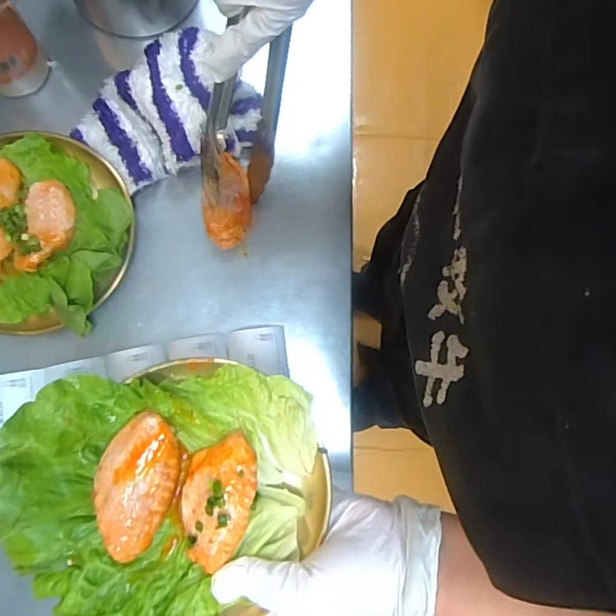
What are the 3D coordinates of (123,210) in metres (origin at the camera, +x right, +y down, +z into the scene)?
(-0.154, -0.082, 0.409)

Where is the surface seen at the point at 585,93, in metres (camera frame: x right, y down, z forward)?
(0.085, -0.065, 0.147)

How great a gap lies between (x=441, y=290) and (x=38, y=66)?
395mm

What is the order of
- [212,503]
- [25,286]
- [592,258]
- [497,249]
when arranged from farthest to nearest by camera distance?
1. [25,286]
2. [212,503]
3. [497,249]
4. [592,258]

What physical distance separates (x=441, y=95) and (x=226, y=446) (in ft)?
4.56

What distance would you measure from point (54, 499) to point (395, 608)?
0.21 m

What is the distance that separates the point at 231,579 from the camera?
12.28 inches

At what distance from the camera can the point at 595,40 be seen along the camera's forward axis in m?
0.14

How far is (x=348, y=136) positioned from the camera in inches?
17.83

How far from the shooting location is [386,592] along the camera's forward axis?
30.1 cm

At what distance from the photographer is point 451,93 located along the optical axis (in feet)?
4.68

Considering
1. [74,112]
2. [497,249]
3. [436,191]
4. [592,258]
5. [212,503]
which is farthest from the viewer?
[74,112]

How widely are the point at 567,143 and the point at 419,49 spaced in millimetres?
1449

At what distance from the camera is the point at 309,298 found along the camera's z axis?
1.433 ft

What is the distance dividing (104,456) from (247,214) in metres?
0.22

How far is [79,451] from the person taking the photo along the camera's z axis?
1.023ft

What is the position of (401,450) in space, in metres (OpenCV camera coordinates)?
(0.222, 0.334, 1.208)

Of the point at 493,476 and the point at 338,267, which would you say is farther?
the point at 338,267

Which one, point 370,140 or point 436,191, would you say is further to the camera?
point 370,140

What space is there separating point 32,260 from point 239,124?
201mm

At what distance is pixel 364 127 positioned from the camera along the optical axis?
1313mm

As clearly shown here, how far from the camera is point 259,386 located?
323 millimetres

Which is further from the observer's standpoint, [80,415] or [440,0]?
[440,0]
